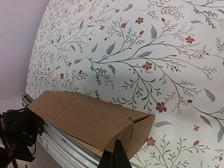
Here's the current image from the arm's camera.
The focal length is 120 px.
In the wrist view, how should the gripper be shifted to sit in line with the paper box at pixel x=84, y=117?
0.030 metres left; 0.004 metres up
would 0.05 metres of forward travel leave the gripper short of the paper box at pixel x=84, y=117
No
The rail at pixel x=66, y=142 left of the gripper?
Yes
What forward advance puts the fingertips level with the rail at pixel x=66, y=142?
About 0.141 metres
